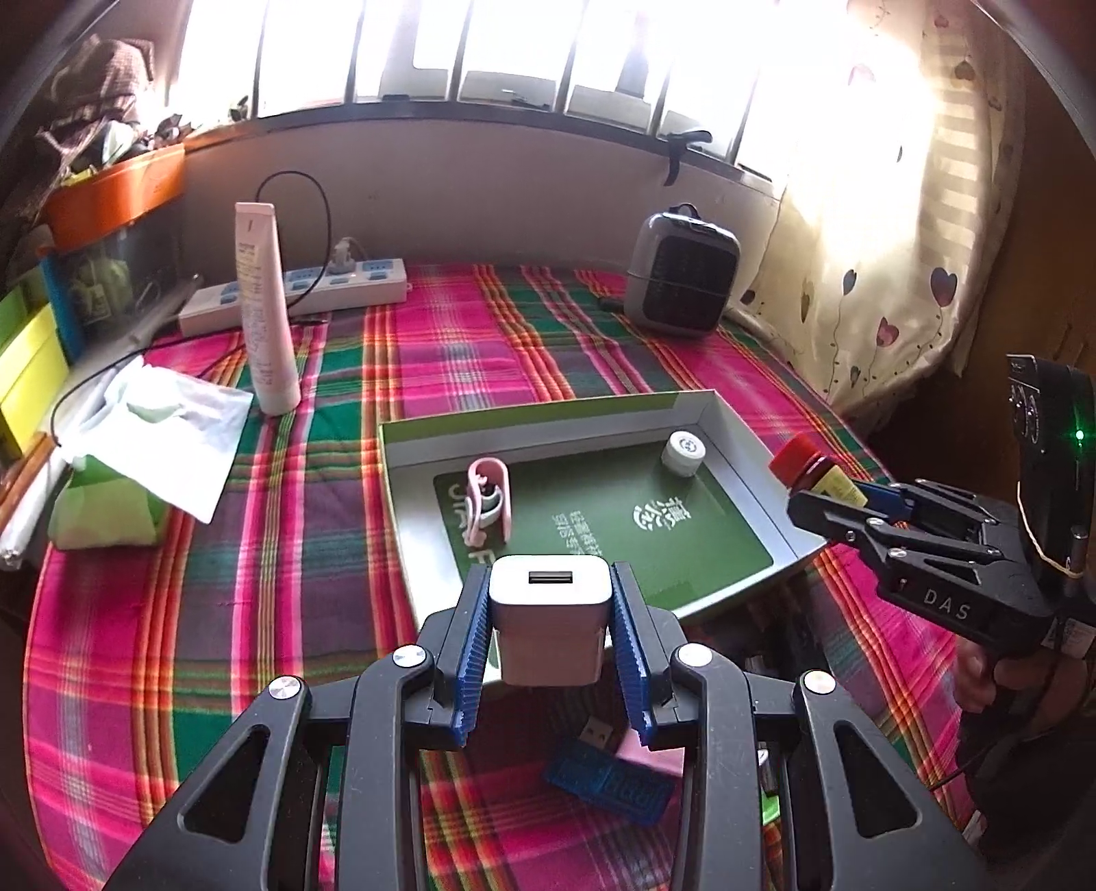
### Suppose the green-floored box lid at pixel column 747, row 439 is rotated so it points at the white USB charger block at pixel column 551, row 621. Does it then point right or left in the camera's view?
Left.

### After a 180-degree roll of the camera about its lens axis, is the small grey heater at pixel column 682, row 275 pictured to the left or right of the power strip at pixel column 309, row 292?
Left.

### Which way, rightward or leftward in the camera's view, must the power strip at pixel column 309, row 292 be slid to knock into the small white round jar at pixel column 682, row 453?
Rightward.

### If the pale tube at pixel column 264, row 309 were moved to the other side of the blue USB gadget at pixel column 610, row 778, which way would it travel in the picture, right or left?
Right.

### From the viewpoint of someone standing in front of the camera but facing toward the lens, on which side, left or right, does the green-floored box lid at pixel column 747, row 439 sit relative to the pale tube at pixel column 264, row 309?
Left.

